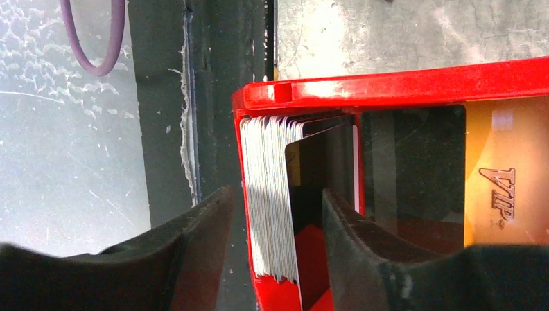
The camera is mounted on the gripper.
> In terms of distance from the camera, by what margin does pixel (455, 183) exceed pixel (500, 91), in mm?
75 mm
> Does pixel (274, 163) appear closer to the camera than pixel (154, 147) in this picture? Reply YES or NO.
YES
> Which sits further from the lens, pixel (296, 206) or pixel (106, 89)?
Pixel (106, 89)
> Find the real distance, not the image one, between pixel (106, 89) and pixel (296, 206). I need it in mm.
222 mm
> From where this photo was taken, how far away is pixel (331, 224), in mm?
110 mm
